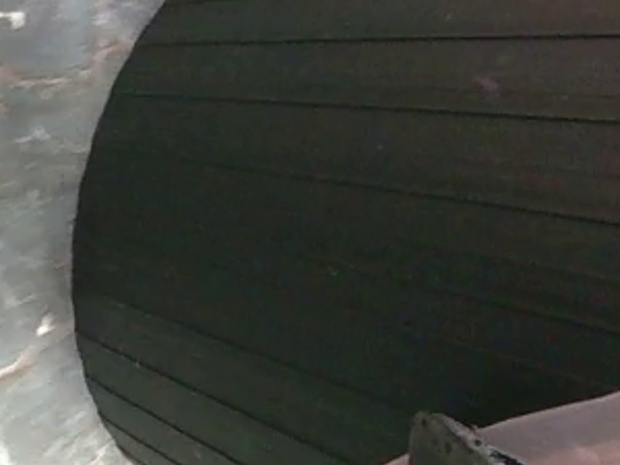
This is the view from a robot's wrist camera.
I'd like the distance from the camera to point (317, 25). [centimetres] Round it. around 19 centimetres
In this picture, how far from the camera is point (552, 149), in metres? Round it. around 0.15 metres
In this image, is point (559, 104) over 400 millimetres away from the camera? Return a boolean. false
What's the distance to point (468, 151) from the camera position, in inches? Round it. around 6 inches
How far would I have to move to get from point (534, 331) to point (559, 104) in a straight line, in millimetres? around 37 millimetres
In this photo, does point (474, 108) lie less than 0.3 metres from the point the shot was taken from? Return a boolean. true
